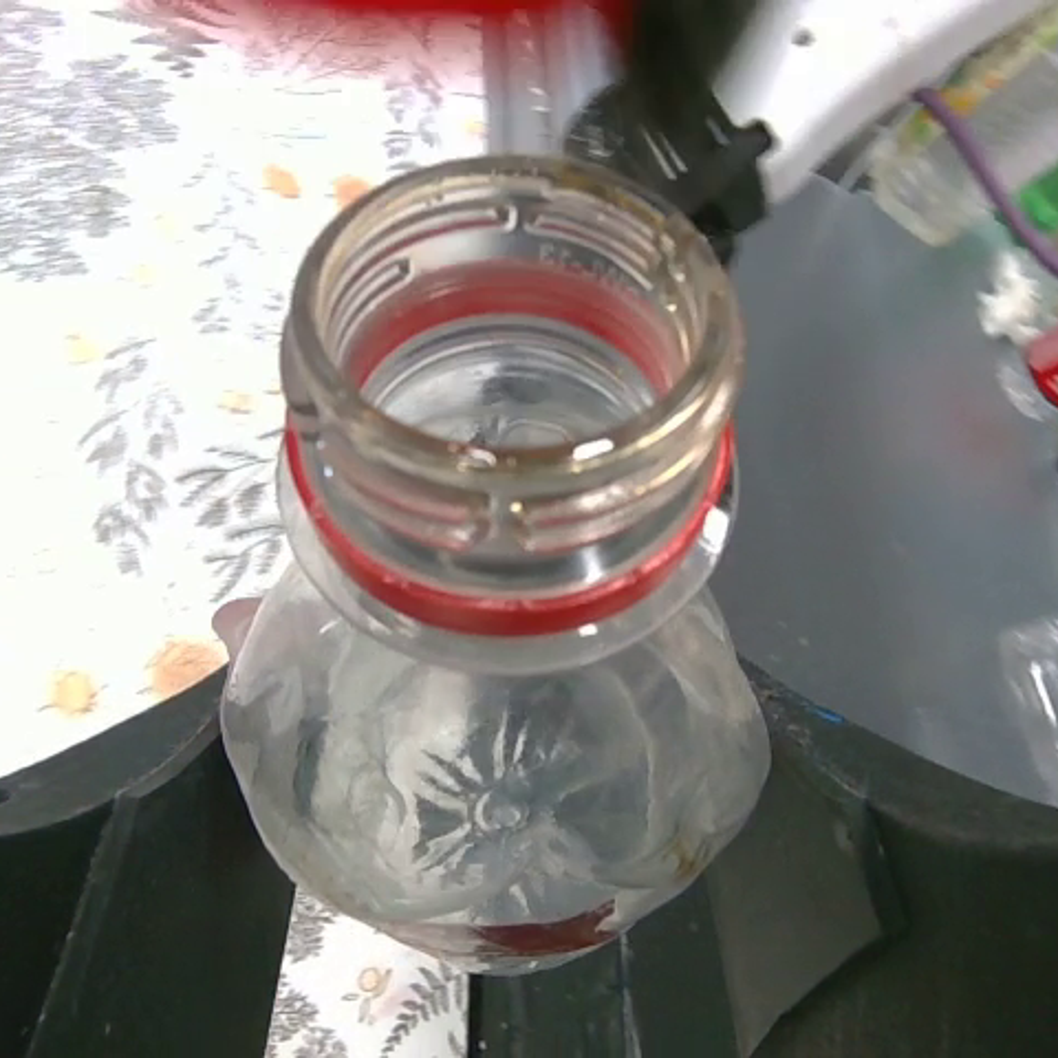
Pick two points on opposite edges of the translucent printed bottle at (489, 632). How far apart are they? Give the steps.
Actual size ~ 8.9 cm
Edge pixels: (459, 161), (511, 971)
Size in pixels = sqrt((511 - 459)**2 + (971 - 161)**2) = 812 px
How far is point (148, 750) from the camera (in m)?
0.089
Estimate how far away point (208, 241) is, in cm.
38.6
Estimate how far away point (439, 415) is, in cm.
9.2
